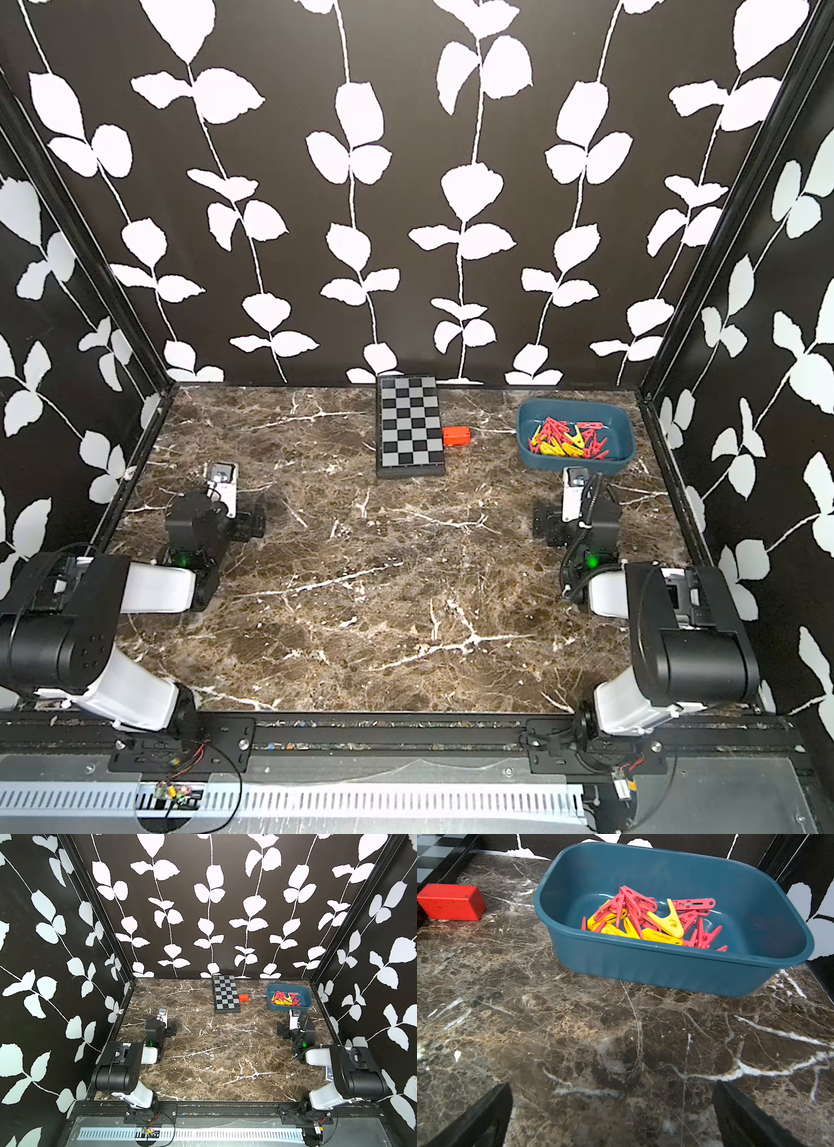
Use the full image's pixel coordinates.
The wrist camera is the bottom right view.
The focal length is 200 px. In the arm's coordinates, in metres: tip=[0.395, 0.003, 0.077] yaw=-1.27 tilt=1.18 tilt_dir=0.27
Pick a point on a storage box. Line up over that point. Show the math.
Storage box: at (667, 974)
Going straight down, the gripper lands at: (602, 1117)
Offset right in the image ≈ 0.057 m
Offset up in the image ≈ 0.103 m
Image right, in the arm's axes = (cos(yaw), sin(yaw)) = (cos(-1.27), sin(-1.27)) = (0.296, -0.955)
Image up, in the arm's axes = (-sin(yaw), cos(yaw)) = (0.955, 0.296)
Move = offset right × image right + offset up × image up = 0.057 × (0.296, -0.955) + 0.103 × (0.955, 0.296) = (0.115, -0.024) m
Target = tip + move = (0.395, 0.003) + (0.115, -0.024) = (0.510, -0.021) m
Distance to move = √(0.115² + (-0.024)²) = 0.117 m
Lined up before moving (within 0.02 m)? 0.117 ≥ 0.02, so no
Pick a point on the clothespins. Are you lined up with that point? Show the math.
Clothespins: at (652, 922)
Going straight down, the gripper lands at: (602, 1117)
Offset right in the image ≈ 0.056 m
Offset up in the image ≈ 0.192 m
Image right, in the arm's axes = (cos(yaw), sin(yaw)) = (cos(-1.27), sin(-1.27)) = (0.296, -0.955)
Image up, in the arm's axes = (-sin(yaw), cos(yaw)) = (0.955, 0.296)
Move = offset right × image right + offset up × image up = 0.056 × (0.296, -0.955) + 0.192 × (0.955, 0.296) = (0.200, 0.003) m
Target = tip + move = (0.395, 0.003) + (0.200, 0.003) = (0.595, 0.006) m
Distance to move = √(0.200² + 0.003²) = 0.200 m
Lined up (within 0.02 m)? 0.200 ≥ 0.02, so no
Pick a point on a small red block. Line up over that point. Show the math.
Small red block: at (451, 901)
Going straight down, the gripper lands at: (602, 1117)
Offset right in the image ≈ -0.180 m
Offset up in the image ≈ 0.188 m
Image right, in the arm's axes = (cos(yaw), sin(yaw)) = (cos(-1.27), sin(-1.27)) = (0.296, -0.955)
Image up, in the arm's axes = (-sin(yaw), cos(yaw)) = (0.955, 0.296)
Move = offset right × image right + offset up × image up = -0.180 × (0.296, -0.955) + 0.188 × (0.955, 0.296) = (0.126, 0.228) m
Target = tip + move = (0.395, 0.003) + (0.126, 0.228) = (0.521, 0.231) m
Distance to move = √(0.126² + 0.228²) = 0.260 m
Lined up before moving (within 0.02 m)? 0.260 ≥ 0.02, so no
